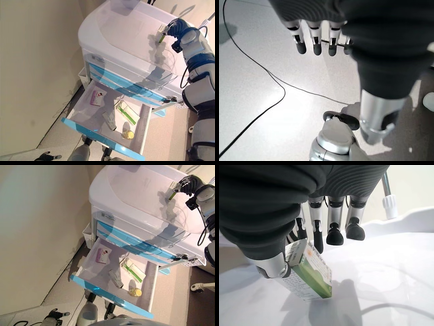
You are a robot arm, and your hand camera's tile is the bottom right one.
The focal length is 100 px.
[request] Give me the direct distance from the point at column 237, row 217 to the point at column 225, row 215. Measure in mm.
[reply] 5
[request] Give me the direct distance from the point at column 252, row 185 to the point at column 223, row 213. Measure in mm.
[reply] 16
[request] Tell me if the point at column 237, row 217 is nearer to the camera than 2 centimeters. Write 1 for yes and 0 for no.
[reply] 0
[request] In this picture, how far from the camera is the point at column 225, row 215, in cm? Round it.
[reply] 4
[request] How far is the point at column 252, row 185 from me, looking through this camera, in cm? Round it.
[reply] 3
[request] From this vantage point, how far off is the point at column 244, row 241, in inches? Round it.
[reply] 2
